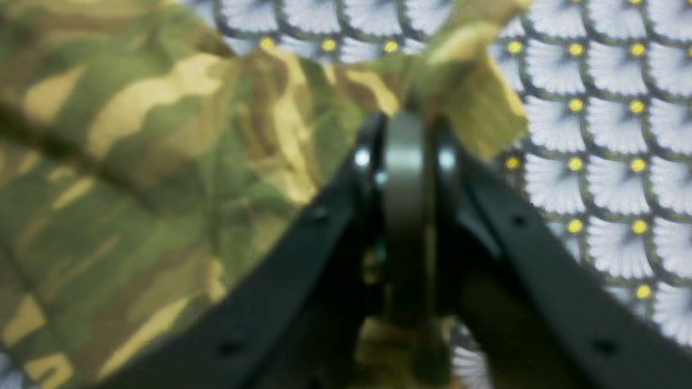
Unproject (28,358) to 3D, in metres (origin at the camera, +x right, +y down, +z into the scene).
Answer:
(-0.123, 0.065, 0.212)

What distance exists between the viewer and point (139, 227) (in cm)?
21.3

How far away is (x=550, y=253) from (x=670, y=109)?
0.567 ft

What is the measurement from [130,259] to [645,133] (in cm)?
22.5

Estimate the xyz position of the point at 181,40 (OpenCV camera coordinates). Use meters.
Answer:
(-0.072, -0.069, 0.227)

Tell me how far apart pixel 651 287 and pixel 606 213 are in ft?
0.12

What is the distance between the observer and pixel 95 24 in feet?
0.74

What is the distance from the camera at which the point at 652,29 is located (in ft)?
0.66

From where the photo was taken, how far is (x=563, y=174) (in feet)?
0.65

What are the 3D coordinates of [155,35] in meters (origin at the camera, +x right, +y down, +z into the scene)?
(-0.083, -0.071, 0.227)

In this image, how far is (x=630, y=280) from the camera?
186 mm

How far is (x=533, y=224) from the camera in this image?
0.258ft

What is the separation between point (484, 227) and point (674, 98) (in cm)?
17.3

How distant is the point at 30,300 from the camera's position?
0.22 meters

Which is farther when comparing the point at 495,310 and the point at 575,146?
the point at 575,146

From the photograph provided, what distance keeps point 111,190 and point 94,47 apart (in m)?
0.06

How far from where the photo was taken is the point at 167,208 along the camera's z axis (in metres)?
0.21

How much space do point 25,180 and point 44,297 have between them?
50 mm

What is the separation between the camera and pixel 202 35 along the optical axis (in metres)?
0.23

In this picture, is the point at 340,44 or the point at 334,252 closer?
the point at 334,252

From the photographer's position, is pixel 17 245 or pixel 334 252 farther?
pixel 17 245
